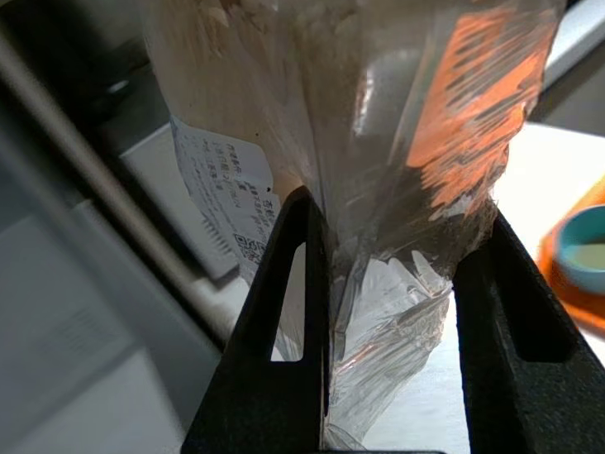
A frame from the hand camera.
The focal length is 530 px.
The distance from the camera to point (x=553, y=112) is 1119mm.
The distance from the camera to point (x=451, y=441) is 557mm.
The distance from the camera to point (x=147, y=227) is 770mm.
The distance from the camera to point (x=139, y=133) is 809mm.
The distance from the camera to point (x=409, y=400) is 622mm.
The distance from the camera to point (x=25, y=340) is 647mm.
